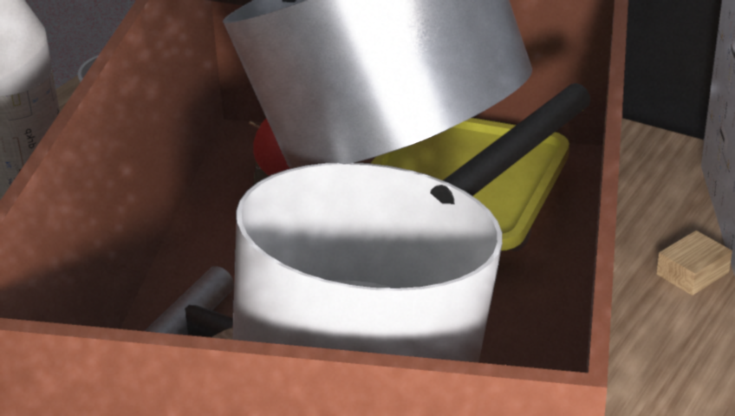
Depth to the pot @ (x=379, y=250), please. (in cm) A rough figure will do. Say it as you would aloud.
=> one hundred centimetres
is the spot at (x=113, y=354) nearer to camera compared to the spot at (x=414, y=147)
=> yes
What's the camera's distance to the block @ (x=693, y=263)? (in cm) A rough figure will do. Say it as you would aloud.
=> one hundred eighteen centimetres
Quick one: depth of the spot at (x=191, y=386)? (in cm) A rough figure will do. Say it as you would aloud.
=> eighty-two centimetres
How far away from the viewer does the spot at (x=178, y=289) sit? (in cm) A rough figure will do. Say it as you would aloud.
=> one hundred twenty centimetres
I'd like the distance from the camera to the spot at (x=555, y=226). (in cm) A rough figure will do. Say it as you would aloud.
=> one hundred twenty-six centimetres
Tell me the distance between the block @ (x=693, y=263) and the spot at (x=555, y=226). (in cm) A rough figure will do. Say it as you would aloud.
=> fourteen centimetres
Please give distance of the spot at (x=414, y=147) from the pot @ (x=379, y=250). (in cm) A rough figure will do. Say it as you would aloud.
=> thirty-three centimetres
